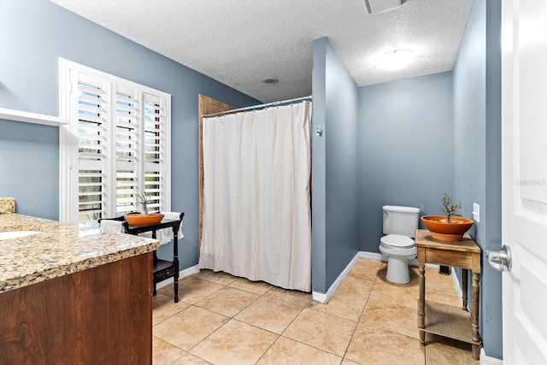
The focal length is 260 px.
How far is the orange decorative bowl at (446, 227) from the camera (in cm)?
187.5
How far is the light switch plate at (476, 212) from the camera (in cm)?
184.7
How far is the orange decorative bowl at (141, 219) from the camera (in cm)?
216.6
